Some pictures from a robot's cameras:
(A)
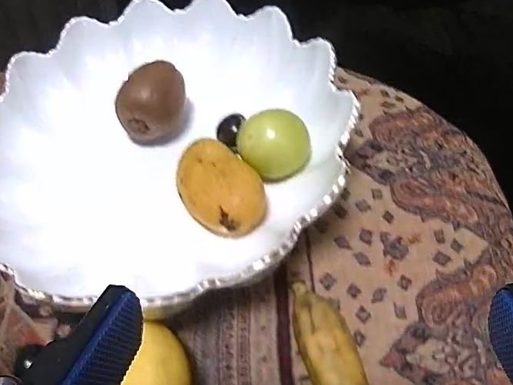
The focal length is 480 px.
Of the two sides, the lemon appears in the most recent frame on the left.
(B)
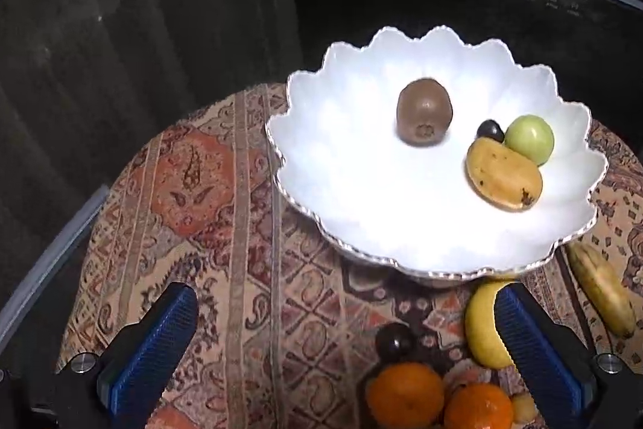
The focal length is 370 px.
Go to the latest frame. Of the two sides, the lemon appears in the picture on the right.
